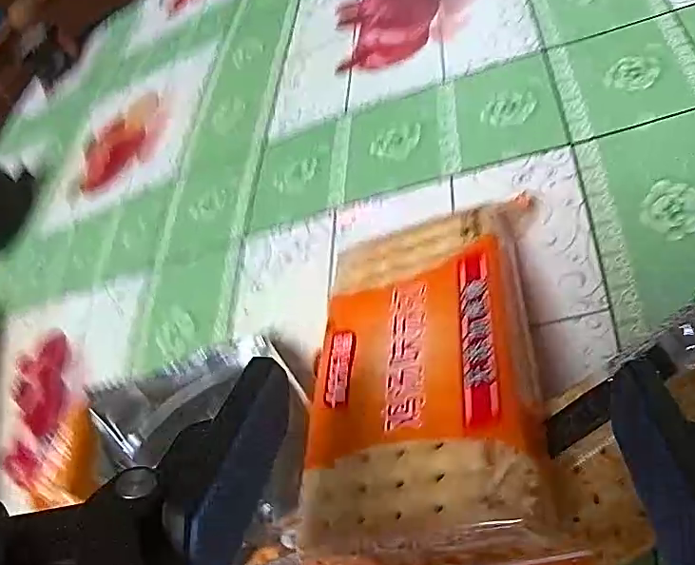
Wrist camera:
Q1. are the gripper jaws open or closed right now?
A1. They're open, with a wide gap between the two fingers.

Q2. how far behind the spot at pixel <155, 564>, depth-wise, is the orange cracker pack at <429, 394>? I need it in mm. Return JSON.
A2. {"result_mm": 65}

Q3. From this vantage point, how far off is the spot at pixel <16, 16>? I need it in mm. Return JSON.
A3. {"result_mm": 486}

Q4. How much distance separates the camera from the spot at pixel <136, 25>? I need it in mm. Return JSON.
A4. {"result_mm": 500}

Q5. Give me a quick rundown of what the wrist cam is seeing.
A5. Two dark gripper fingers reach in from the bottom of the frame, over a table with a green and white floral cloth. Between them is a clear-wrapped pack with an orange label, and there's shiny silver packaging to the left. More packaging is partly visible at the right edge, and the top left corner is dark and blurry.

